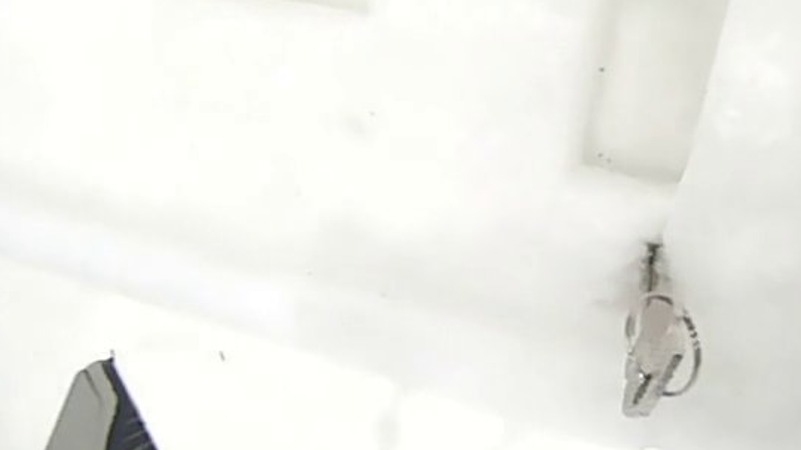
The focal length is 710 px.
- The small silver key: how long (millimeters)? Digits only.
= 32
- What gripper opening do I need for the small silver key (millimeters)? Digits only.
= 15
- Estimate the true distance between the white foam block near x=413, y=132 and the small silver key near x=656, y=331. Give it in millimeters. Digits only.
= 69
